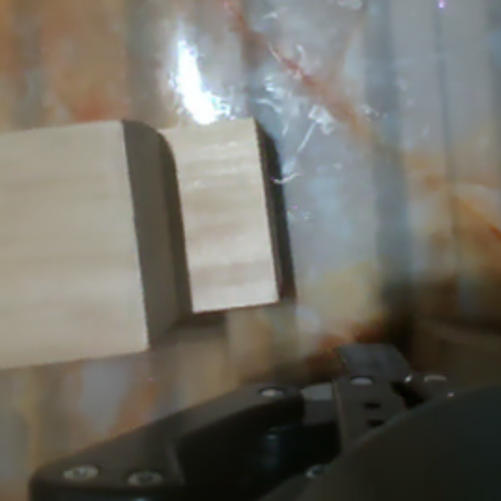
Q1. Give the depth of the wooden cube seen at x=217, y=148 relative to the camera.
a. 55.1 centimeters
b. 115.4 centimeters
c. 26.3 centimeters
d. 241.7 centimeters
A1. c

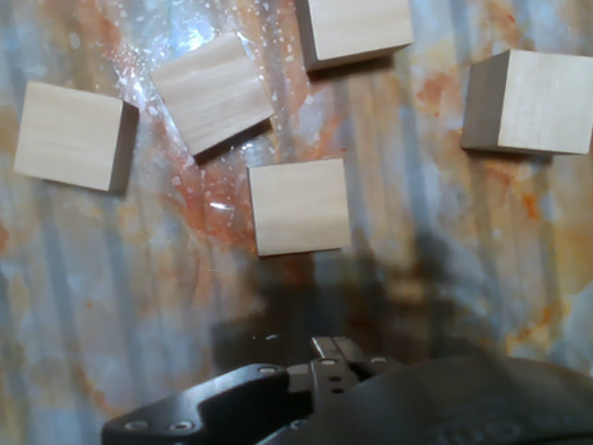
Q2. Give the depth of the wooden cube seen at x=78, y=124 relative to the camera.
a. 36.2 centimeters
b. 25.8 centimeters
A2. a

